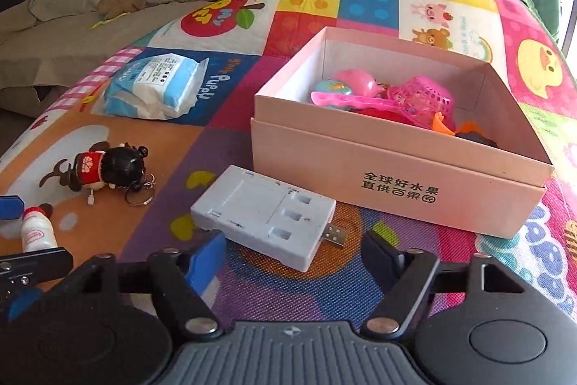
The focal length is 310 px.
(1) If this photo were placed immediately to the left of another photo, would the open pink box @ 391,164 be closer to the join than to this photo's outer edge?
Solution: yes
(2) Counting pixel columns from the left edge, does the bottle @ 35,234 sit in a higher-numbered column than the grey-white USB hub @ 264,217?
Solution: no
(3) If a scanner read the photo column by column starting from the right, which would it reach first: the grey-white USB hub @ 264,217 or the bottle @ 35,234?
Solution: the grey-white USB hub
